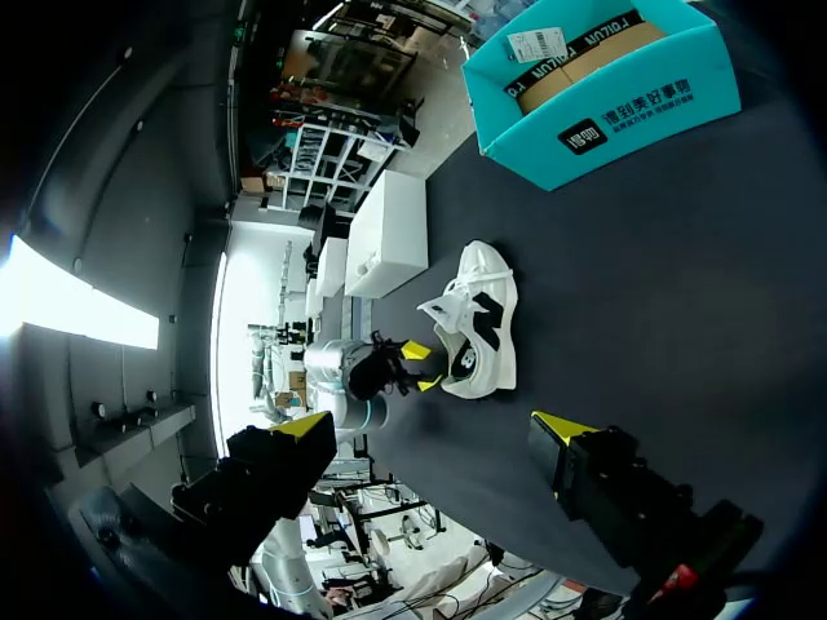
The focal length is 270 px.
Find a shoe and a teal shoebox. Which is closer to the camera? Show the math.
Shoe: pixel (472, 315), depth ≈ 43.6 cm
Teal shoebox: pixel (556, 147), depth ≈ 28.8 cm
Depths: 28.8 < 43.6
Answer: teal shoebox
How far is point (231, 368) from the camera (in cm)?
372.2
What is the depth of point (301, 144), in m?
2.75
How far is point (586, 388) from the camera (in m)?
0.33
